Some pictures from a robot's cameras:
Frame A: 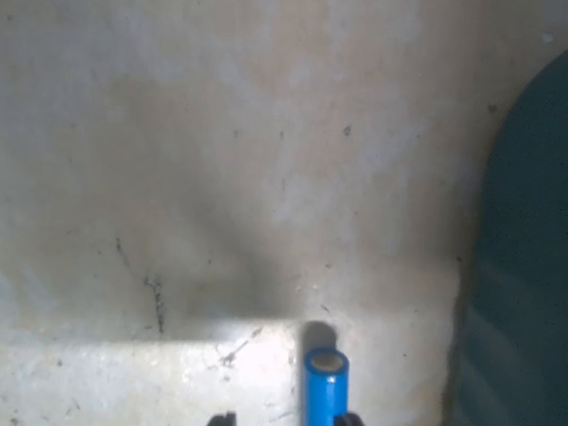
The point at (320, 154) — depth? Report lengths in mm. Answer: 108 millimetres.
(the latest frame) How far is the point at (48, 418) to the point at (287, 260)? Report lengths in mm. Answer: 84 millimetres.
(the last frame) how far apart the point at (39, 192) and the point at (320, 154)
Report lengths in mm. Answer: 75 millimetres.
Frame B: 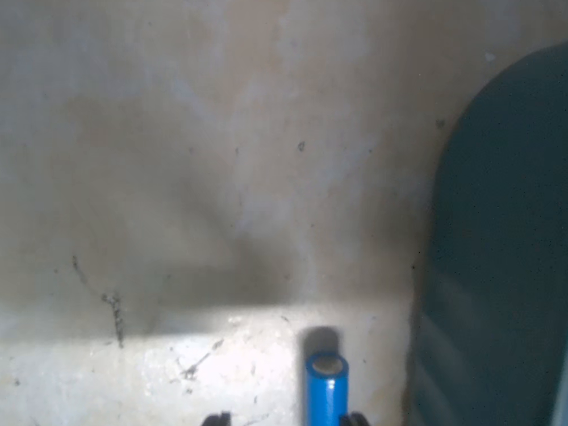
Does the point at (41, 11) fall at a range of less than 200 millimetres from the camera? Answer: Yes.
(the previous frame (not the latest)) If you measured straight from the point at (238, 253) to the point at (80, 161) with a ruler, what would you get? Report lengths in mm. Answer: 47 millimetres.
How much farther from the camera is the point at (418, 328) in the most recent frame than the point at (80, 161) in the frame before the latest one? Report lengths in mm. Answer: 28 millimetres.
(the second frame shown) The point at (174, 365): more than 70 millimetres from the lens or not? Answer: Yes.
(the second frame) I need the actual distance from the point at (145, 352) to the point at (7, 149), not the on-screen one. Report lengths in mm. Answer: 64 millimetres.
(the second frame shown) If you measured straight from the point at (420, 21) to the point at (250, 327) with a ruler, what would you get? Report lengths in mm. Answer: 100 millimetres.
